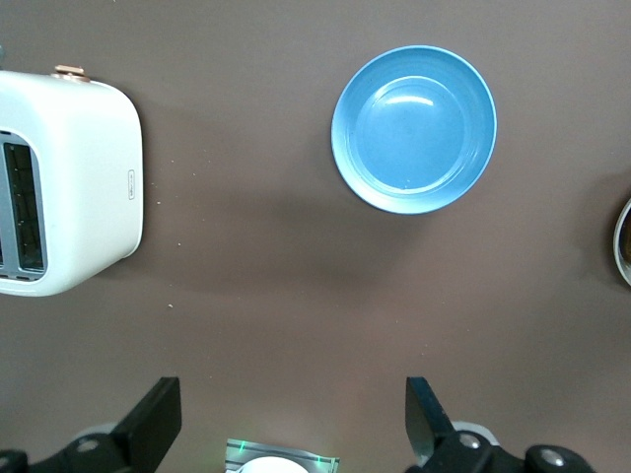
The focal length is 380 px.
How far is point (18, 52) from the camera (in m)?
0.479
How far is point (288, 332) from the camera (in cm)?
58.2
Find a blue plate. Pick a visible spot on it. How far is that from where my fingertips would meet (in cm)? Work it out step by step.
Where the fingertips would meet: at (294, 385), depth ≈ 16.4 cm
Blue plate: at (415, 120), depth ≈ 47.7 cm
Ahead = object depth - fingertip depth = 47.7 - 16.4 = 31.3 cm
Right of the fingertips ≈ 13.1 cm
Down from the fingertips ≈ -21.2 cm
Distance = √(ahead² + right² + down²) = √(31.3² + 13.1² + (-21.2)²) = 40.0 cm
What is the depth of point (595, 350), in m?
0.566
